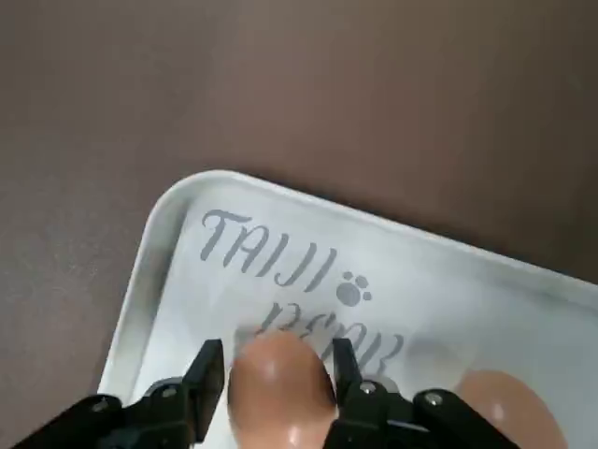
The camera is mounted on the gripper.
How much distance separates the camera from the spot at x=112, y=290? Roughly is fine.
approx. 17 cm

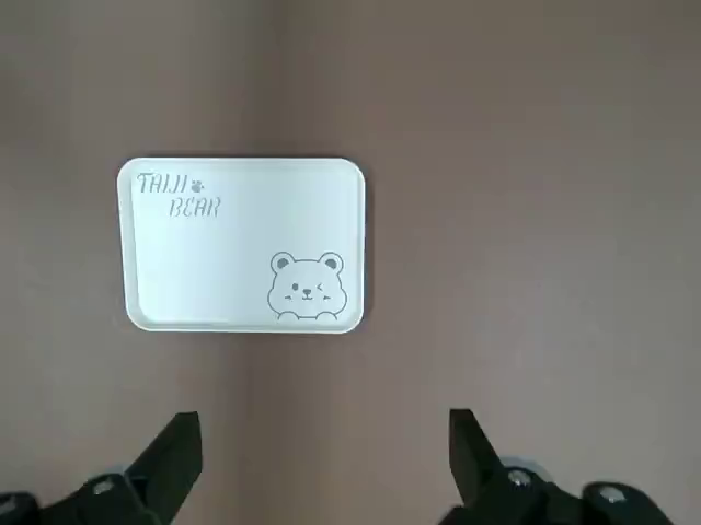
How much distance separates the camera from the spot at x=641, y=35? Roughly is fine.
approx. 50 cm

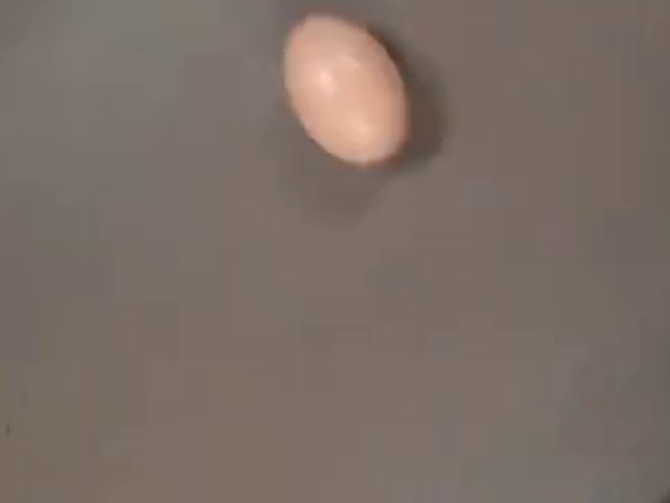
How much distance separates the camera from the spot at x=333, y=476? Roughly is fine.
approx. 35 cm

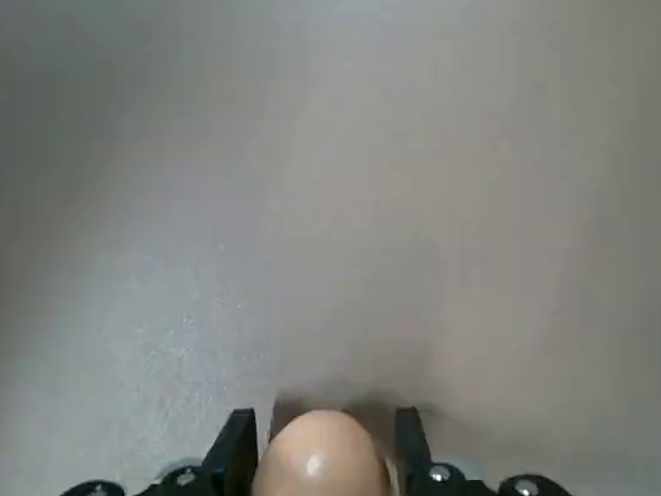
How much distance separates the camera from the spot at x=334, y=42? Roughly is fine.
approx. 18 cm

